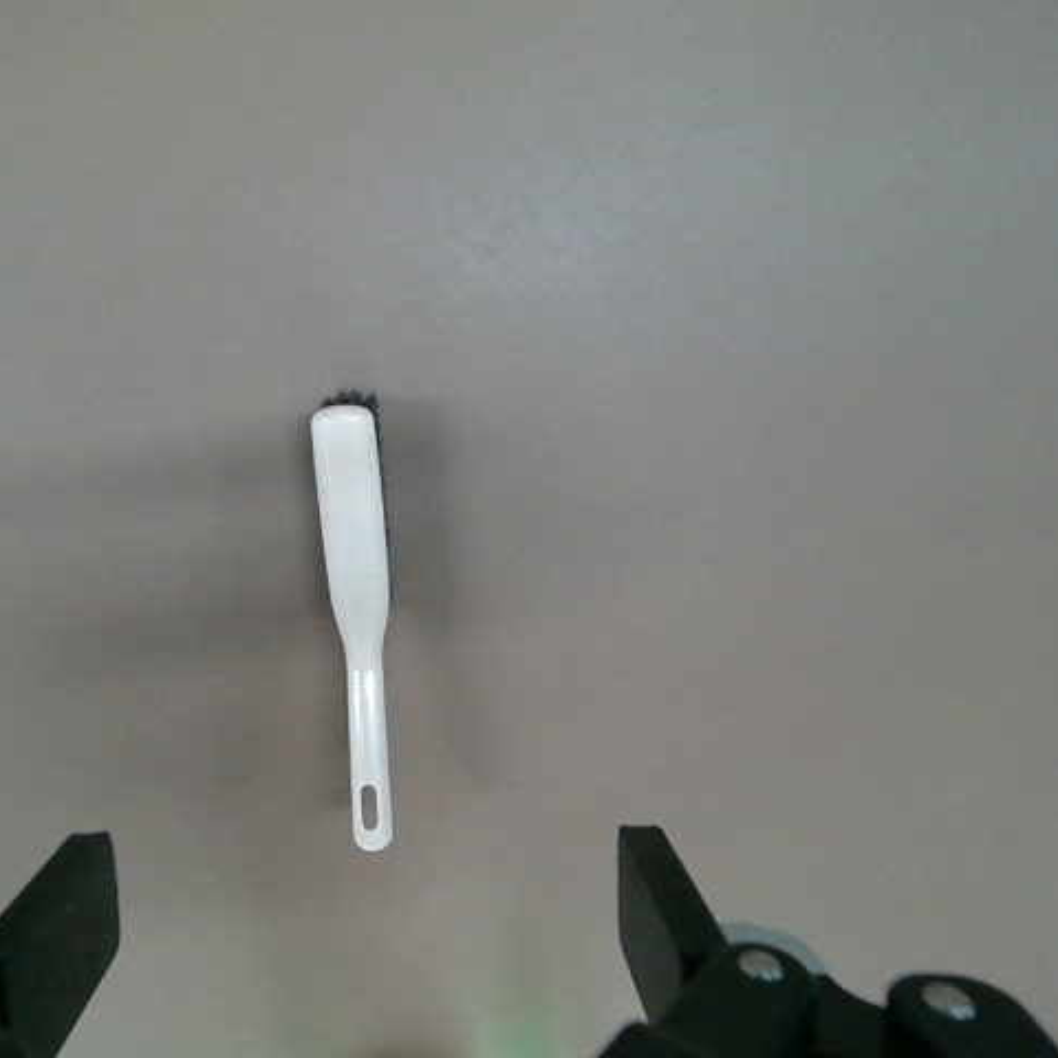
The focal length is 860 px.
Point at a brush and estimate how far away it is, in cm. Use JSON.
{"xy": [347, 532], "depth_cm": 53.5}
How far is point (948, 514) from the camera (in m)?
0.559
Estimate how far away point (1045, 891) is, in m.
0.625
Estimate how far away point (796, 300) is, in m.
0.529
